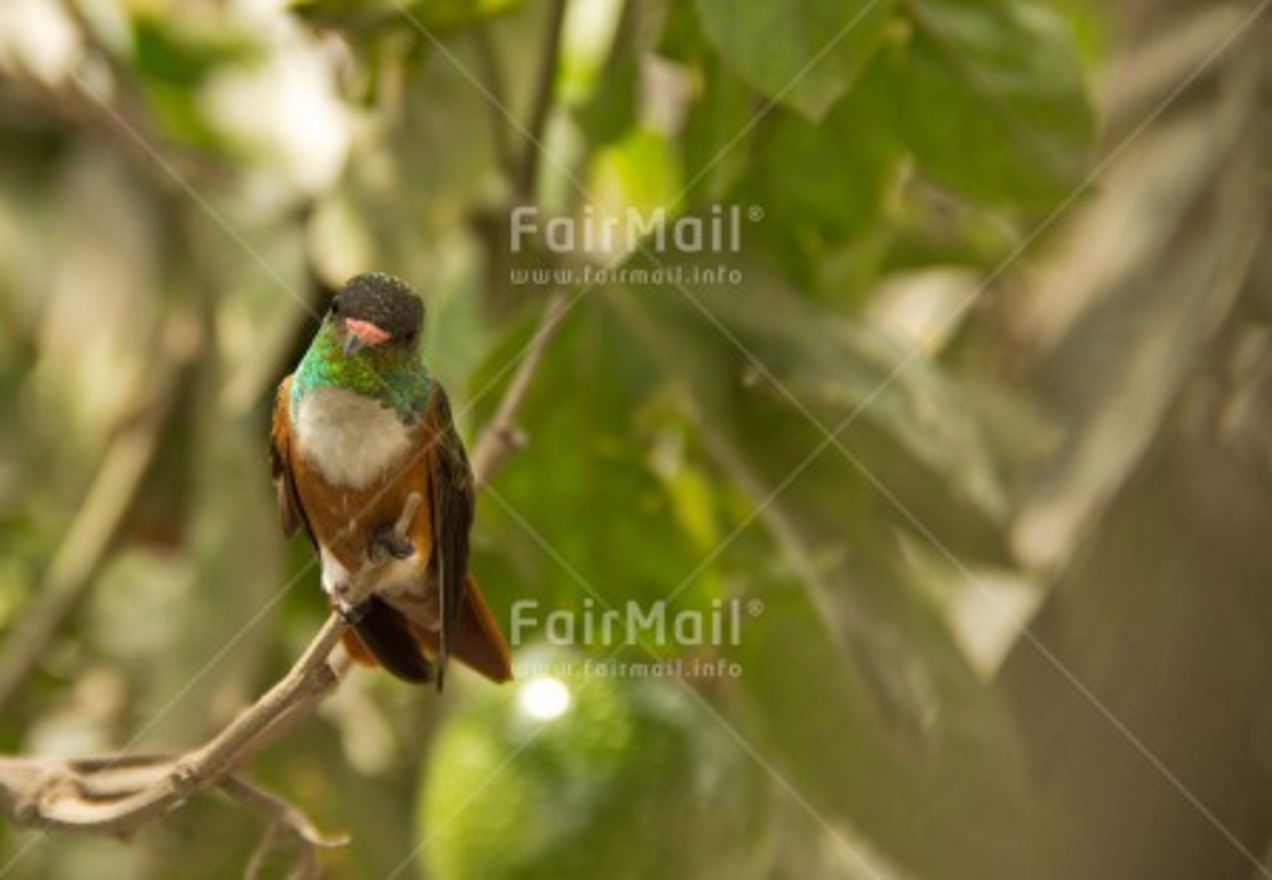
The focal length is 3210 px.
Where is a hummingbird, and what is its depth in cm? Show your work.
Location: (384, 489)
Opposite edges: (336, 293), (438, 688)
Apparent size = sqrt((438 - 336)^2 + (688 - 293)^2) = 408 px
Physical size: about 8.0 cm
Distance from the camera = focal length * physical size / apparent size = 3210 * 8.0 / 408 = 62.9 cm
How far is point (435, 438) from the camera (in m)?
0.62
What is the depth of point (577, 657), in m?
0.88
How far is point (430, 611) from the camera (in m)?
0.66
